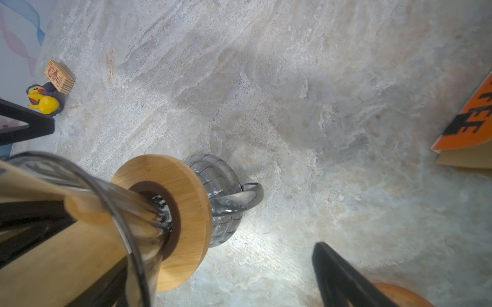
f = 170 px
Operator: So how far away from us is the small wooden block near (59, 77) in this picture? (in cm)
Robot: Approx. 31.5 centimeters
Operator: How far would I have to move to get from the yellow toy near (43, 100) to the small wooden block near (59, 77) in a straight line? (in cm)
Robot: Approx. 4.7 centimeters
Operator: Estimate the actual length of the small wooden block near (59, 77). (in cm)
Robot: Approx. 6.5 centimeters
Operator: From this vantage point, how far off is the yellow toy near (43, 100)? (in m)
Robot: Approx. 0.308 meters
